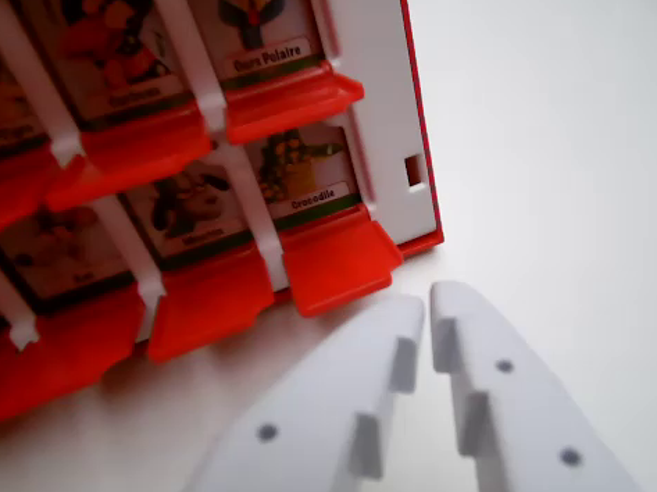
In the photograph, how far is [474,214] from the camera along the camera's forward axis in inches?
6.14

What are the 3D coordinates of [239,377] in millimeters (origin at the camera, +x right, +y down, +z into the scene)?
(-26, 39, 144)

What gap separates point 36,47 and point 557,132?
0.151m

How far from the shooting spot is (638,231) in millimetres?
152

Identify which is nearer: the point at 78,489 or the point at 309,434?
the point at 309,434

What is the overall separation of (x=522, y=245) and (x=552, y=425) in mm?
99

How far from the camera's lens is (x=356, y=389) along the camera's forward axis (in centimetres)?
7.2

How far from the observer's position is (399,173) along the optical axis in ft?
0.428

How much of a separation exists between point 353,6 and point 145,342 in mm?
107

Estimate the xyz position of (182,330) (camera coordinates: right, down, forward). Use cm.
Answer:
(-3.4, 2.0, 11.6)

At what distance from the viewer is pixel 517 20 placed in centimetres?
17.5

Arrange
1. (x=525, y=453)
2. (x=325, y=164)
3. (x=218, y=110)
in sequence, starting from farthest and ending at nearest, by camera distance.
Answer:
(x=325, y=164) → (x=218, y=110) → (x=525, y=453)

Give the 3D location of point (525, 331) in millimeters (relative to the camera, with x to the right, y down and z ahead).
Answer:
(62, 27, 145)

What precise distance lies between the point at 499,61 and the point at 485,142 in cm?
3.3

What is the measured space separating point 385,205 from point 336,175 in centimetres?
1.6

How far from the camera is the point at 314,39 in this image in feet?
0.382

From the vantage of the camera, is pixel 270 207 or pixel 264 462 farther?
pixel 270 207

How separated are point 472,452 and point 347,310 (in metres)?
0.074

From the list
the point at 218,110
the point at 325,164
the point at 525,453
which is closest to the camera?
the point at 525,453

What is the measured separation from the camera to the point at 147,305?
0.130m

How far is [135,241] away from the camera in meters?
0.126

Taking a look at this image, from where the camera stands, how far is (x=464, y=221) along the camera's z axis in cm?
15.6

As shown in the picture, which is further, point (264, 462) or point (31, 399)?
point (31, 399)
